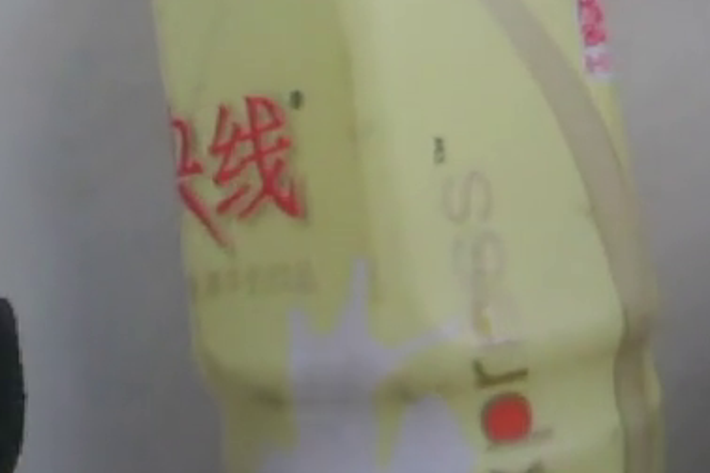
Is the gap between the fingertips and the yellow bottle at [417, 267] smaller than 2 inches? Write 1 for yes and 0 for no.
1
